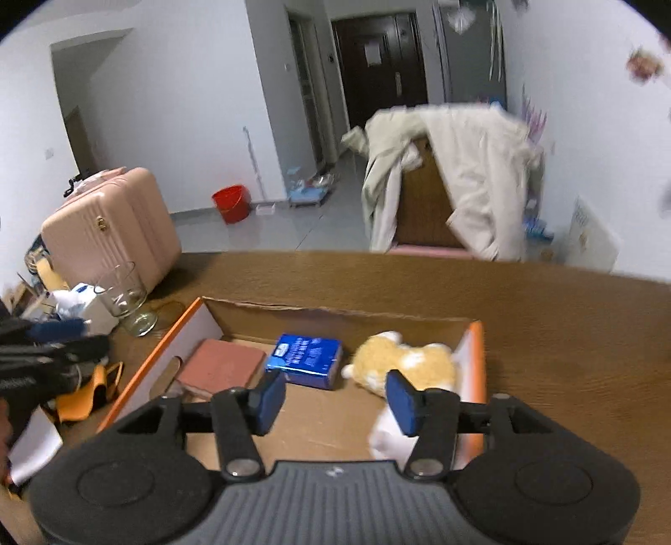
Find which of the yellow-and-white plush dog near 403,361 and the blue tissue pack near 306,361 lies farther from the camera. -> blue tissue pack
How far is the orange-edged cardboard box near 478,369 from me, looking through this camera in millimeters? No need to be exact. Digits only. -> 230
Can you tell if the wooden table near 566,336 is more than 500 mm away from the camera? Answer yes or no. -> no
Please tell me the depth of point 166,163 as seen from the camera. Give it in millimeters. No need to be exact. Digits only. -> 2650
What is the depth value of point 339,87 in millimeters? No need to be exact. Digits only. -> 3572
